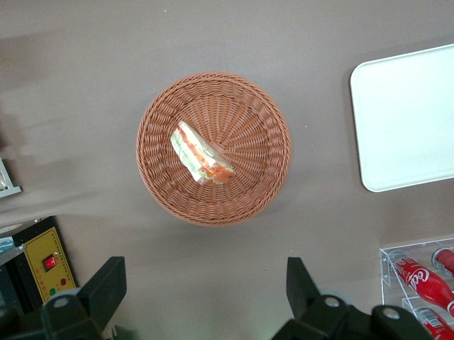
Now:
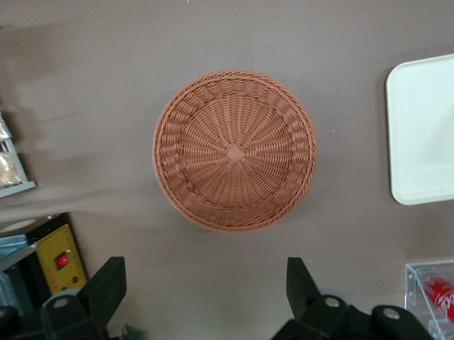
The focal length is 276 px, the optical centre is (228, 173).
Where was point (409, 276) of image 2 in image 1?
[383, 260]
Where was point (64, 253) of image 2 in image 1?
[51, 255]
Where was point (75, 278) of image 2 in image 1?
[63, 280]
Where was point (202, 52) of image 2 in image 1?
[180, 57]
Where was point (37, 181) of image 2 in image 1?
[23, 186]
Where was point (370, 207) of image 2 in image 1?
[344, 197]
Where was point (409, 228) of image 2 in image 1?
[380, 214]
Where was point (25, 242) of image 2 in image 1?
[12, 244]
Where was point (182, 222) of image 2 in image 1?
[168, 220]
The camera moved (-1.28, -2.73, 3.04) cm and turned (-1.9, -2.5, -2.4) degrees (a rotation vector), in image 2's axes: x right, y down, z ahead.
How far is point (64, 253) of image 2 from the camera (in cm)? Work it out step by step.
Match in image 1: (51, 255)
Lens distortion: small
Without the rotation = (51, 255) rotated by (1.9, 2.5, 2.4) degrees = (66, 236)
Parallax in y = 236 − 253 = -17 px
Pixels from centre = 236 − 173 = 63 px
Depth = (focal length × move down − pixels from centre × move ahead) / parallax = (276 × (-2.73) − 63 × 3.04) / (-17) = (-753.48 − 191.52) / (-17) = -945 / (-17) = 55.6 cm
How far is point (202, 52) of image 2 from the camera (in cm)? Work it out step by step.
Match in image 1: (180, 57)
Lens distortion: small
Without the rotation = (180, 57) rotated by (1.9, 2.5, 2.4) degrees = (197, 45)
Parallax in y = 45 − 52 = -7 px, too small to triangulate
Depth by eye ≈ 50.8 cm
